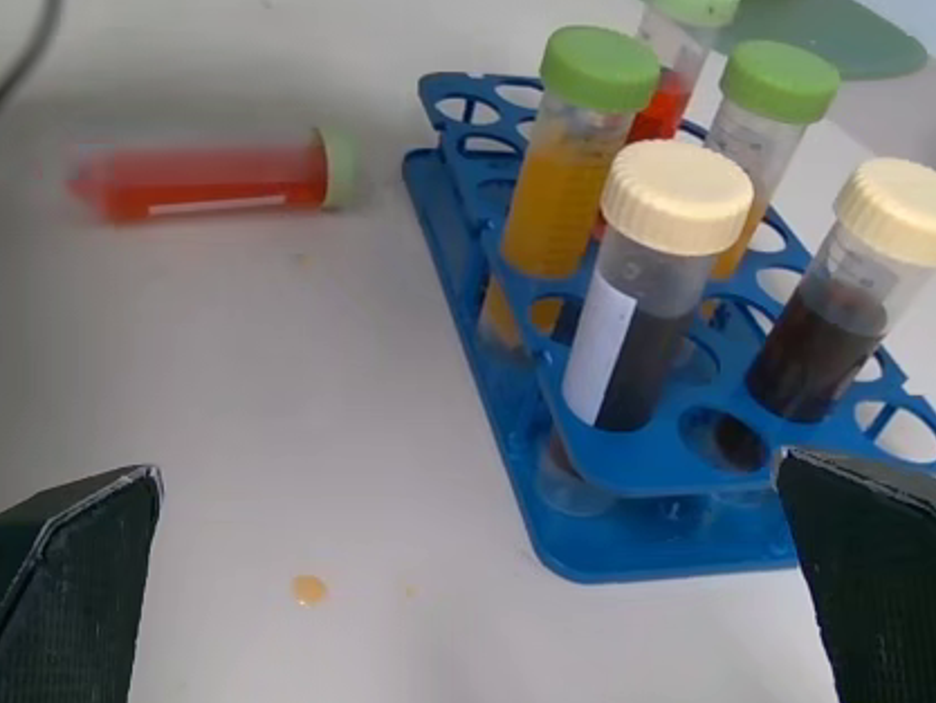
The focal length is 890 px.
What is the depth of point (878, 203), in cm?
22.2
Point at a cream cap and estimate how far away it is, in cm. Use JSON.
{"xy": [678, 196], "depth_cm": 20.1}
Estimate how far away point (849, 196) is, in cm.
22.9
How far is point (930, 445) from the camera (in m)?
0.337
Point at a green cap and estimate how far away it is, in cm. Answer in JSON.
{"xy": [777, 81], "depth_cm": 26.4}
